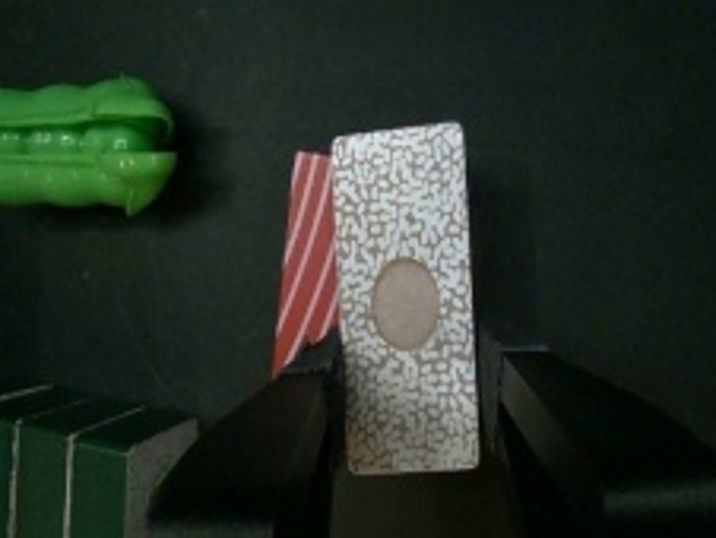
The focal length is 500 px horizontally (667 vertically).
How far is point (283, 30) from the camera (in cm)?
18.7
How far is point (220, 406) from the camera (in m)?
0.190
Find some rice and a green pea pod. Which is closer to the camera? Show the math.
Rice: at (407, 295), depth ≈ 12.9 cm
Green pea pod: at (74, 143), depth ≈ 17.3 cm
Depths: 12.9 < 17.3
Closer to the camera: rice
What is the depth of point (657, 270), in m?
0.167
